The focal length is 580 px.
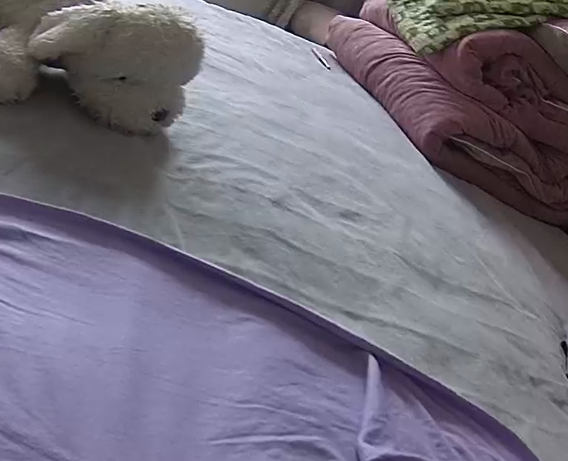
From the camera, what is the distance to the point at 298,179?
0.603 m

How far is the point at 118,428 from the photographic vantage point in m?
0.236

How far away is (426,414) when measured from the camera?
1.210 ft

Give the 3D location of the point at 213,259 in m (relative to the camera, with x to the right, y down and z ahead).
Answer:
(-0.048, 0.020, 0.397)

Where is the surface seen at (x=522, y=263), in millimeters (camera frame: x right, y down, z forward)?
(351, 32, 798)

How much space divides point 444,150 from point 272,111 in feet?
1.245

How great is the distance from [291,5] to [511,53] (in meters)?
1.488

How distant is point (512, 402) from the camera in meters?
0.458

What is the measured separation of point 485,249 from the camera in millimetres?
744

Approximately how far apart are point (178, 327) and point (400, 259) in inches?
11.97

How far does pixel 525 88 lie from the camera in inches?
40.41

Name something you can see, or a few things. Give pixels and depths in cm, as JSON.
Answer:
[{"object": "bed", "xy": [249, 194], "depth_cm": 50.8}]

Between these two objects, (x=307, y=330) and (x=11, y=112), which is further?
(x=11, y=112)

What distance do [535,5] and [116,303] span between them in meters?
1.021

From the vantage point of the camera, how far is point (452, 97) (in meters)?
1.028

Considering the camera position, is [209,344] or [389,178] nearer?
[209,344]

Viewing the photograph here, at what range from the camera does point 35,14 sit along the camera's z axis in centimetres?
49.0

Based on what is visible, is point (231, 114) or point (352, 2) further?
point (352, 2)
